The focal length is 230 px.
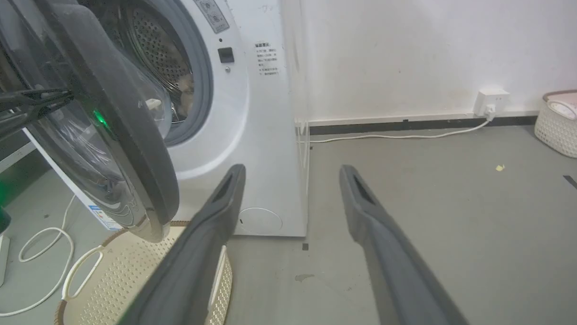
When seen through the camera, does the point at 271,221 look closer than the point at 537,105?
Yes

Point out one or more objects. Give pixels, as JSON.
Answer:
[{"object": "washing machine door", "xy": [120, 112]}]

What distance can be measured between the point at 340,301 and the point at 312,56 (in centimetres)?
77.3

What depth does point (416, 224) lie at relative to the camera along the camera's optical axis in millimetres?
639

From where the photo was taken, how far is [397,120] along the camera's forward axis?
954 millimetres

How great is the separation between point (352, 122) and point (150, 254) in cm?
84.1

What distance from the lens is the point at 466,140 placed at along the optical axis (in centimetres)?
88.5

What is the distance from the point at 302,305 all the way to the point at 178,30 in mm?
581

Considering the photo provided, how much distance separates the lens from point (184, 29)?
343 millimetres

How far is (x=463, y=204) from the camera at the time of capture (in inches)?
26.18

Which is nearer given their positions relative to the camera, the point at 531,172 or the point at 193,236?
the point at 193,236

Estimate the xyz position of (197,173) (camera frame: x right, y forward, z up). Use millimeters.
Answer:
(-202, 509, -24)

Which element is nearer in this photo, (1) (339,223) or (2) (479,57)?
(1) (339,223)

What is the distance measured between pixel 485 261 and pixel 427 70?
642 millimetres

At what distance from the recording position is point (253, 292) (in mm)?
549

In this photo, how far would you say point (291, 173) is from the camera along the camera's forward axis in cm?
47.7

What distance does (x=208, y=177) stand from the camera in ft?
1.662

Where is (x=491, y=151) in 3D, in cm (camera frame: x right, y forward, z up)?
(73.5, 82.5, 4.1)
